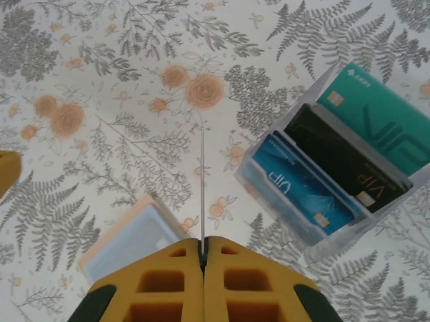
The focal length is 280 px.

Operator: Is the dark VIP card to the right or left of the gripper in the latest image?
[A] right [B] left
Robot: A
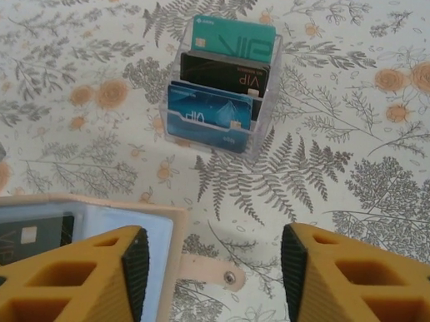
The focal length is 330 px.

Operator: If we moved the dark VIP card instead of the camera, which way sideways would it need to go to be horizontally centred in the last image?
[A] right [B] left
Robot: A
